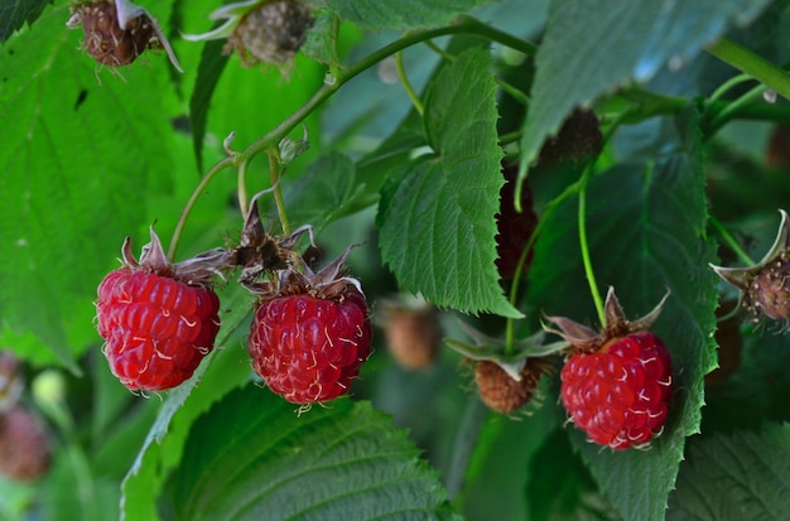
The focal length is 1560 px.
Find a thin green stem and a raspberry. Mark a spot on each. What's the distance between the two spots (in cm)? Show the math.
Thin green stem: at (327, 92), depth ≈ 24.8 cm
Raspberry: at (158, 317), depth ≈ 24.3 cm
Offset across the image ≈ 4.4 cm
Depth offset = 24.8 − 24.3 = 0.5 cm
Straight-line distance = √(offset across the image² + depth offset²) = √(4.4² + 0.5²) = 4.4 cm
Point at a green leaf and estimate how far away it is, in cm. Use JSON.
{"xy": [451, 196], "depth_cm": 25.7}
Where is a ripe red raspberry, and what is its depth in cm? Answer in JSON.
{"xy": [616, 377], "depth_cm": 25.5}
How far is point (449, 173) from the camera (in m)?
0.259
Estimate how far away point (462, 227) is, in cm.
25.1
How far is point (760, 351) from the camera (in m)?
0.309
